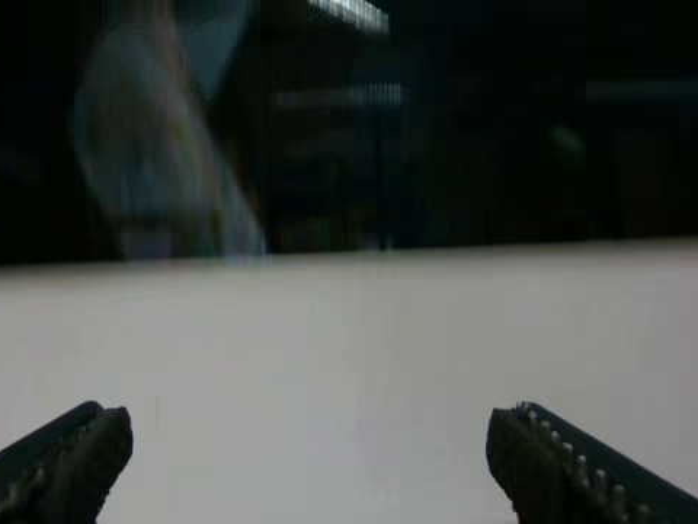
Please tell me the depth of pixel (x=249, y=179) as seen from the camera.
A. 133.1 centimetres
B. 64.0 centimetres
B.
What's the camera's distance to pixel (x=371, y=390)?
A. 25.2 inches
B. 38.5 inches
A.
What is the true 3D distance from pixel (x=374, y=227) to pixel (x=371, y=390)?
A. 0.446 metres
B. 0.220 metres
B.
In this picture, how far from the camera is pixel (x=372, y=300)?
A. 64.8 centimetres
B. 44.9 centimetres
A.
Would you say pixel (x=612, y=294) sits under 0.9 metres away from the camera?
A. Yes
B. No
A.
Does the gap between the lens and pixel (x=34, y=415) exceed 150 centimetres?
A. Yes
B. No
B.
